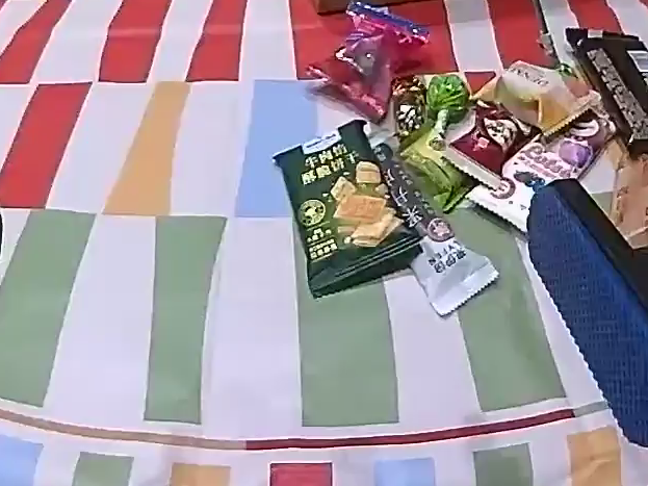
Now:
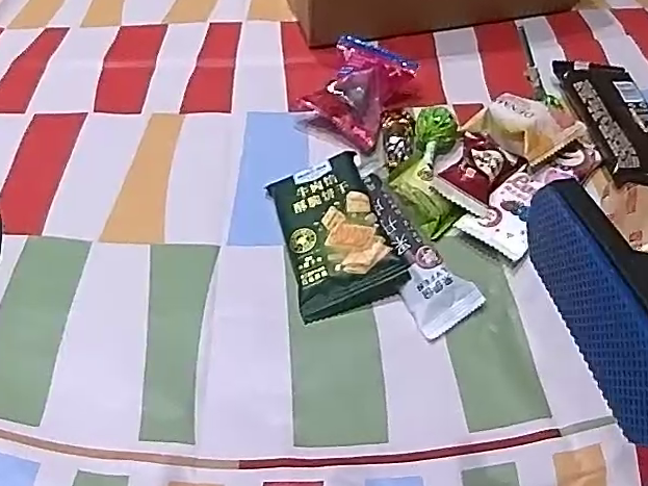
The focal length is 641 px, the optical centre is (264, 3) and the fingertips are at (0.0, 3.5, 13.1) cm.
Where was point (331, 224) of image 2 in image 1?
[340, 195]
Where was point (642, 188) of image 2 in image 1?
out of view
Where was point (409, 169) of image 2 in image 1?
[420, 138]
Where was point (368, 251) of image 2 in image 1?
[378, 223]
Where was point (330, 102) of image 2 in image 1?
[339, 69]
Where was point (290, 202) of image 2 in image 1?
[298, 172]
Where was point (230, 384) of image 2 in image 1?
[237, 363]
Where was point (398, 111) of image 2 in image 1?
[409, 79]
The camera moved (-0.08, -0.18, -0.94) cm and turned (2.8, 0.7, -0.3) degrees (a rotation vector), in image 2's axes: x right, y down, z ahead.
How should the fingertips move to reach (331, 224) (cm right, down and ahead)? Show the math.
In image 1: (340, 195)
Lens distortion: small
With the camera's turn undone = (340, 195) rotated by (-2.8, -0.7, 0.3) degrees = (332, 230)
Shift in y = 230 − 224 = 6 px, too small to triangulate
Estimated depth ≈ 30.0 cm
Right of the camera ≈ 3.3 cm
Down from the camera ≈ 10.8 cm
From the fingertips = (right, down, depth) − fingertips = (3.3, 10.8, 30.0) − (0.0, 3.5, 13.1) = (3.3, 7.3, 16.9) cm
Would the fingertips close on that exact spot? no
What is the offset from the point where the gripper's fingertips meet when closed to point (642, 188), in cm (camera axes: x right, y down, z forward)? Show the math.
In image 1: out of view, so can't triangulate
Estimated depth ≈ 28.5 cm
Right of the camera ≈ 19.9 cm
Down from the camera ≈ 9.8 cm
From the fingertips = (right, down, depth) − fingertips = (19.9, 9.8, 28.5) − (0.0, 3.5, 13.1) = (19.9, 6.3, 15.4) cm
Would the fingertips close on that exact spot? no
